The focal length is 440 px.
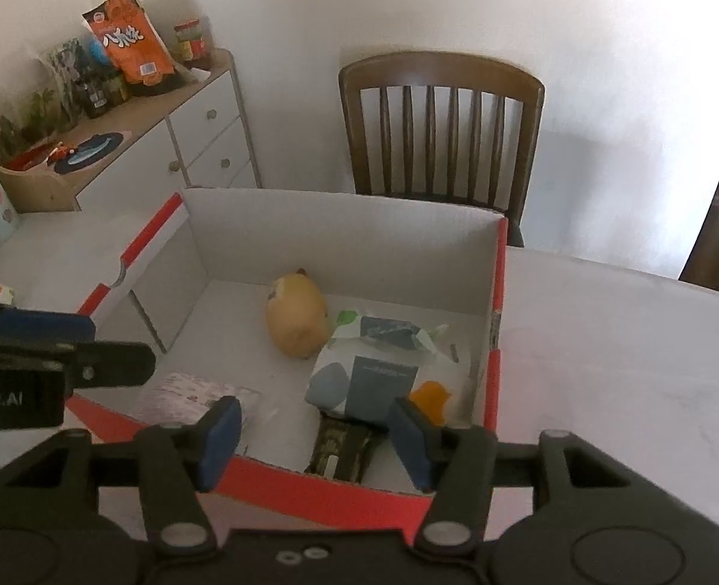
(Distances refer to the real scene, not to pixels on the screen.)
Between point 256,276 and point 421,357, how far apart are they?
194 millimetres

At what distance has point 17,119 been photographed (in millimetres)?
636

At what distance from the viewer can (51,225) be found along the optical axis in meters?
0.563

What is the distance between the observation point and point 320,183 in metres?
1.215

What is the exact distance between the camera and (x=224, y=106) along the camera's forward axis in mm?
982

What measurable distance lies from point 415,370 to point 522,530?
0.788ft

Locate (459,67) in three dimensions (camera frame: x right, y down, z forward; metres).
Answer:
(0.225, -0.485, 0.863)

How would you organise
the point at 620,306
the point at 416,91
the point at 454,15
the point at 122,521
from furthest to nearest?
the point at 416,91
the point at 454,15
the point at 620,306
the point at 122,521

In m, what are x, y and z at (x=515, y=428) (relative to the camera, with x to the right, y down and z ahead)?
(0.118, 0.100, 0.307)

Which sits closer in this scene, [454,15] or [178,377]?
[178,377]

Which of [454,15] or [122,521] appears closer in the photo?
[122,521]

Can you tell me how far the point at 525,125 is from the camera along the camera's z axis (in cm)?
87.3

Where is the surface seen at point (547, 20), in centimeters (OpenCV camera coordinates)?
(41.5, -57.7, 76.0)

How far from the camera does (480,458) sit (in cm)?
8.0

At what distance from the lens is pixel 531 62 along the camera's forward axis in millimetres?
843

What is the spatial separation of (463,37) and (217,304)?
0.804m

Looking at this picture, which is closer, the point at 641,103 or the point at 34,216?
the point at 34,216

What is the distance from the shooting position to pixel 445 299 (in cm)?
37.5

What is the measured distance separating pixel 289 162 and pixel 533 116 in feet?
2.163

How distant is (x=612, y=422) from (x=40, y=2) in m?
1.267

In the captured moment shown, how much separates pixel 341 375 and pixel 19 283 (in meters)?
0.477

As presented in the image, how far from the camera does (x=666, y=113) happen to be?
0.811 m

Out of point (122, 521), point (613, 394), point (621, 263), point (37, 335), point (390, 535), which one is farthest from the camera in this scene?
point (621, 263)
